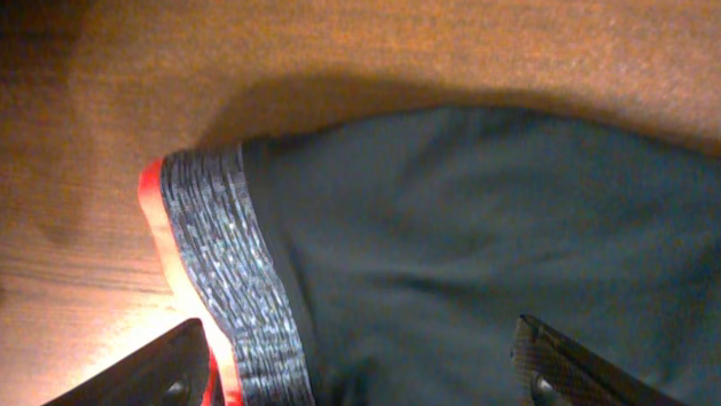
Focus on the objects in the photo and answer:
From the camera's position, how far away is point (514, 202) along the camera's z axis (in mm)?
198

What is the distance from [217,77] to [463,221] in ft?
0.489

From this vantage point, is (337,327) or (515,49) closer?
(515,49)

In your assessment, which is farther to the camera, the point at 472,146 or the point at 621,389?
the point at 472,146

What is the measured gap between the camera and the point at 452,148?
0.628 ft

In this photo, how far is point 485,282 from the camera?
0.680 feet

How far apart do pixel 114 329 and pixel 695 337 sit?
339mm

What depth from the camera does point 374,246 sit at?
0.204 meters

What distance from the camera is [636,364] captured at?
213mm

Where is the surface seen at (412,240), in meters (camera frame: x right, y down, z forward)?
(0.028, 0.020, 0.203)

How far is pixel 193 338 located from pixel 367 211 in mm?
121

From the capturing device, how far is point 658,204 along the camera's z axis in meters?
0.196

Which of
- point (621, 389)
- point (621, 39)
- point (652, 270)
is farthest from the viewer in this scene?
point (652, 270)

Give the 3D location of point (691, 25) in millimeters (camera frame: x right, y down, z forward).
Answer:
(161, -86, 178)

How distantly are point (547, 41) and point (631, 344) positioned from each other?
0.580 feet

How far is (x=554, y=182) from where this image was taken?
0.195 metres

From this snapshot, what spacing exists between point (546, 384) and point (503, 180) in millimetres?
132

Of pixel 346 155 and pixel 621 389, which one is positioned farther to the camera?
pixel 346 155

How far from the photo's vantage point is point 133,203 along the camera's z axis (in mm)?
205

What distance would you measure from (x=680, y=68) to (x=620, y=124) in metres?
0.038

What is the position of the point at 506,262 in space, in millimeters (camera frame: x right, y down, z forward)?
(81, 33, 205)

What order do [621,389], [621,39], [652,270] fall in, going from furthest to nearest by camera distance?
[652,270], [621,39], [621,389]

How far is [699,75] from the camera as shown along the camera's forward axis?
0.599ft
